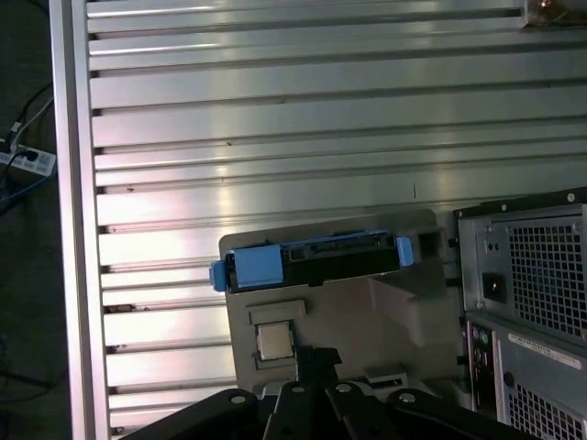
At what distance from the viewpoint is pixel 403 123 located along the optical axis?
372 mm

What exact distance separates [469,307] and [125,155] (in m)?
0.376

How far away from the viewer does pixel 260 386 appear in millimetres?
347

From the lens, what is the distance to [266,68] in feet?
1.218

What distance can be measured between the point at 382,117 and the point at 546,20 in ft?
0.649

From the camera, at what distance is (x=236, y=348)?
0.352 metres

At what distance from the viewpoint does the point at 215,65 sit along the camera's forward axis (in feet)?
1.216

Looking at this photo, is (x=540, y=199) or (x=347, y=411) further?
(x=540, y=199)

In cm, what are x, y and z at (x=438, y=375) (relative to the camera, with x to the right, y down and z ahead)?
(14.5, 14.9, 35.7)

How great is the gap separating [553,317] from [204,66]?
0.377 m

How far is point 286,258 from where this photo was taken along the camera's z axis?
0.687ft

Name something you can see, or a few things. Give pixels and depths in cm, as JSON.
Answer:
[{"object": "processor chip", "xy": [273, 341], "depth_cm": 34.4}, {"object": "disk", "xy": [312, 261], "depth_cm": 21.1}]

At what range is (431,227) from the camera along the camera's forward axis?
12.94 inches

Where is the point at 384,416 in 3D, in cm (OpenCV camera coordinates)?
(2.5, 5.3, 9.9)

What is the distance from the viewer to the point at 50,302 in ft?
3.815

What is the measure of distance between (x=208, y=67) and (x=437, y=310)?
0.314m

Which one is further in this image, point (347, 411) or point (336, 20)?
point (336, 20)

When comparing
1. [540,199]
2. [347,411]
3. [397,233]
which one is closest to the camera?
[347,411]
